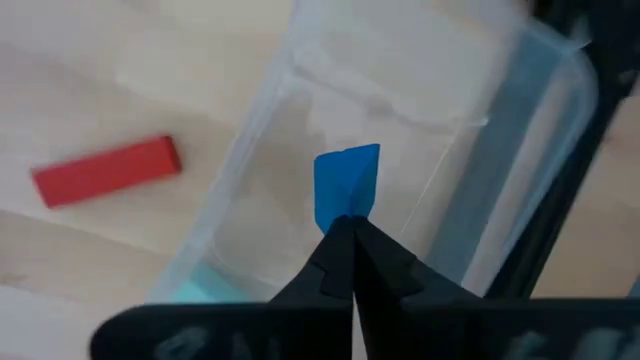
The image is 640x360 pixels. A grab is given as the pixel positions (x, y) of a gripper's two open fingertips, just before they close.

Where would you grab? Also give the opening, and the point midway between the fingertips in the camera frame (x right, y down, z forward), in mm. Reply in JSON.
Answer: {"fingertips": [[38, 196], [186, 158]], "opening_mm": 90, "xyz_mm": [-125, 0, 195]}

